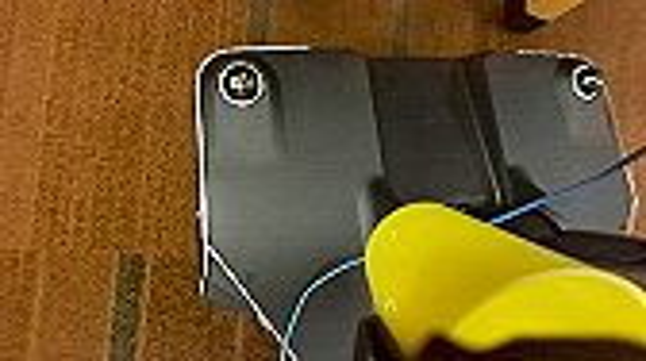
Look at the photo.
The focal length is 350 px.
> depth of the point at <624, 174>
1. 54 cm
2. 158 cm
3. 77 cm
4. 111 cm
1
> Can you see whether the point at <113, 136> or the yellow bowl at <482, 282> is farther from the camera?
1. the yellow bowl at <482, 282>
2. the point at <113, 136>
2
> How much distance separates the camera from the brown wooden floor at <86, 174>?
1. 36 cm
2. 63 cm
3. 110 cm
2
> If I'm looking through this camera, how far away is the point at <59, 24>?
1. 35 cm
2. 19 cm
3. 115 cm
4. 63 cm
4
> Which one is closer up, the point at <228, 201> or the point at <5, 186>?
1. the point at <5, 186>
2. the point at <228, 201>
2
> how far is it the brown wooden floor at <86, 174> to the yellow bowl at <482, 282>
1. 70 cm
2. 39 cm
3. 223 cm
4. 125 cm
1
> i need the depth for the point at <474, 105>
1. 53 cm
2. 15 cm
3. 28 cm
1
